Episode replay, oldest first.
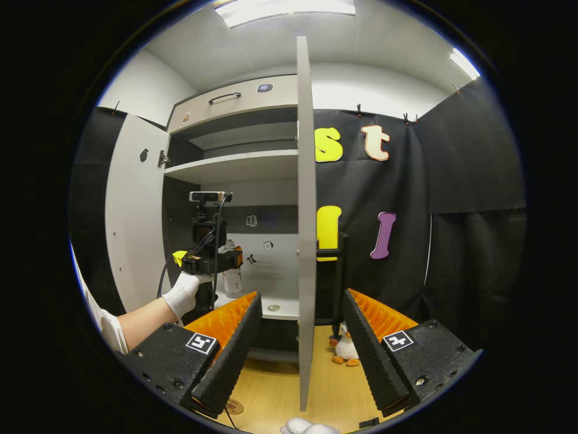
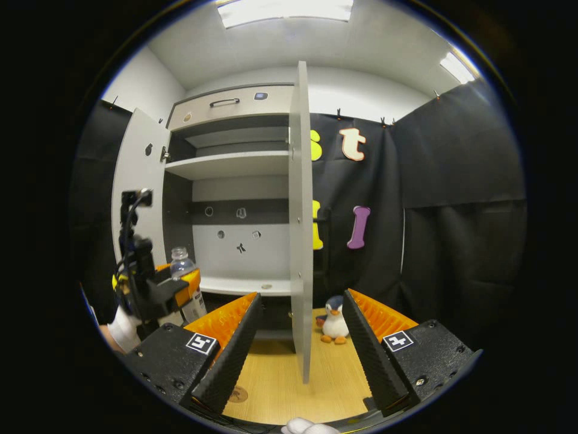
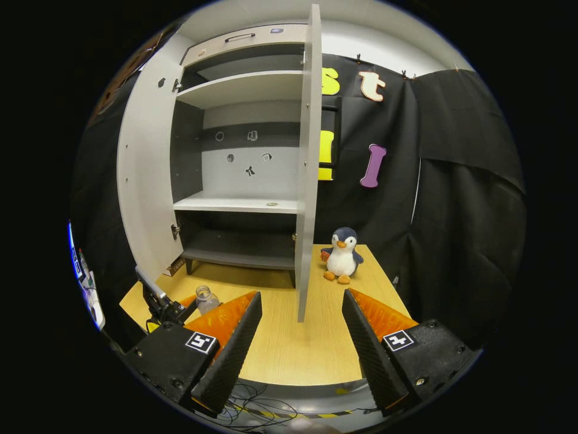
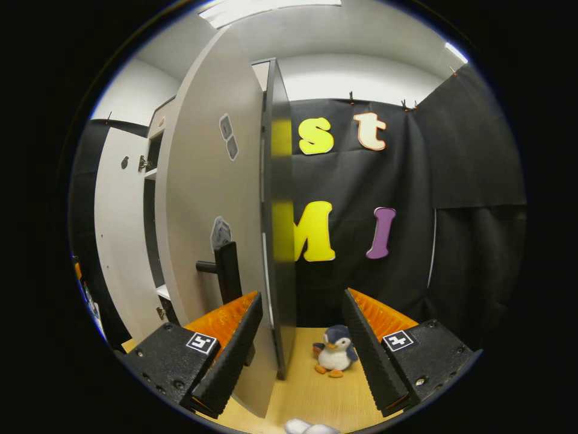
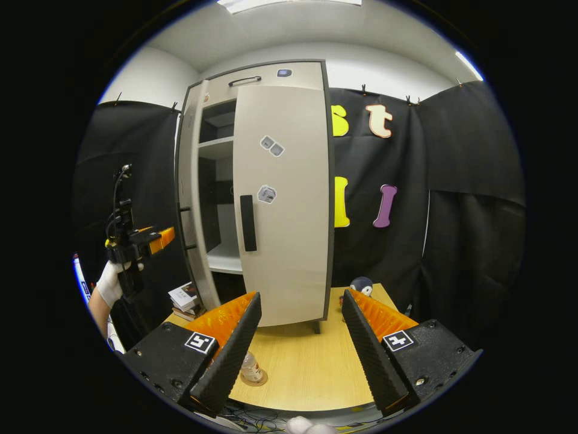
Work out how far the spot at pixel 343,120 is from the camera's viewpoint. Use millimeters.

893 mm

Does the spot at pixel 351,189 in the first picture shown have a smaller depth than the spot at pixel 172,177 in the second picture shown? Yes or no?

no

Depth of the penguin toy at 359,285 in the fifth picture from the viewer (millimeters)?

623 mm

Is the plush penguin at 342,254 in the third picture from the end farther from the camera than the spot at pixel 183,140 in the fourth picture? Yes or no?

yes

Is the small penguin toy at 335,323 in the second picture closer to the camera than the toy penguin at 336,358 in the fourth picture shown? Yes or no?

no

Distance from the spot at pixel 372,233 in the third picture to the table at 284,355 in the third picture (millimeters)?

1028 mm

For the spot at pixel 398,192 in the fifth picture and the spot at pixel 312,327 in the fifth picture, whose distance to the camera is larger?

the spot at pixel 398,192 in the fifth picture

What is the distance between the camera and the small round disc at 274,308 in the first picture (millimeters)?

473 mm

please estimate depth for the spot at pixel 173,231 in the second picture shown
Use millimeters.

609 mm

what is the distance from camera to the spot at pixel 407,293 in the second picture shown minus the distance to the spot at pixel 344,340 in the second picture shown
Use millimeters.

460 mm

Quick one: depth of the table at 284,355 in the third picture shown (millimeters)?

314 mm

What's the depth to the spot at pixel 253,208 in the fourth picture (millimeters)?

301 mm

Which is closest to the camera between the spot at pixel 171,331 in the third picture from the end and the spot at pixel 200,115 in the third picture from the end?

the spot at pixel 171,331 in the third picture from the end

